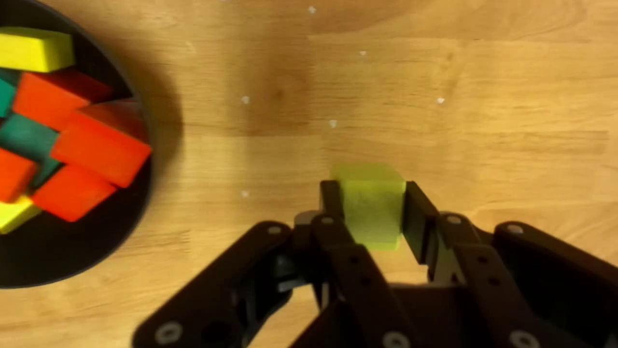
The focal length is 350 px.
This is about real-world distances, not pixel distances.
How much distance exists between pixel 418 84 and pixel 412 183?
0.155 m

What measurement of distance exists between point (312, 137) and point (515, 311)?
0.227 metres

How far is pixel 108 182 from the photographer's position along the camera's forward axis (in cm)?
23.8

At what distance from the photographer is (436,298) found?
9.1 cm

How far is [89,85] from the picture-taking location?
0.230 metres

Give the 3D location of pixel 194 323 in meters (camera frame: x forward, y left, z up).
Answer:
(0.080, 0.026, -0.033)

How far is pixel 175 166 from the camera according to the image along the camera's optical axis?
0.910ft

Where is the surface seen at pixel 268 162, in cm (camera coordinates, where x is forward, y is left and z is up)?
(29.0, 3.5, 1.1)

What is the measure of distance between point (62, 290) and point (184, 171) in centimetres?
14.4

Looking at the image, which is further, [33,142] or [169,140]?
[169,140]

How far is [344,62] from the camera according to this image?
275 mm

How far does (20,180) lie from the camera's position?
0.698 feet

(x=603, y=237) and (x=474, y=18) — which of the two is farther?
(x=603, y=237)

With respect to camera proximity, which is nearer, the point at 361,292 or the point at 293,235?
the point at 361,292

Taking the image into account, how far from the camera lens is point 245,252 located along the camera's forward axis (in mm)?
106

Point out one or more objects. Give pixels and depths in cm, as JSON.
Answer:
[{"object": "lime-green cube", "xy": [372, 214], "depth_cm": 16.0}]

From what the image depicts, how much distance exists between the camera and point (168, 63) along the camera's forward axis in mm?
253
